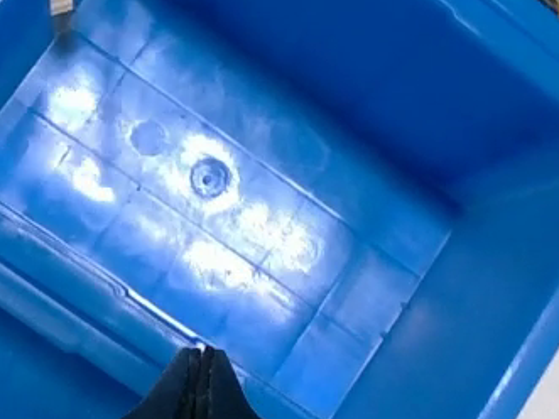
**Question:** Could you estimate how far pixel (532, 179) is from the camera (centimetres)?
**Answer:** 27.6 cm

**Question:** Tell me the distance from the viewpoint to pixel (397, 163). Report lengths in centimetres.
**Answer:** 32.5 cm

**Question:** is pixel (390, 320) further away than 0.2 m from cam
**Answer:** yes

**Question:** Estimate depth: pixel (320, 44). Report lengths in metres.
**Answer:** 0.282 m

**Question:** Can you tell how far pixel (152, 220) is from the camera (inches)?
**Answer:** 11.8 in

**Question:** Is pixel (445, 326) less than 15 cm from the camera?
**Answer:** no

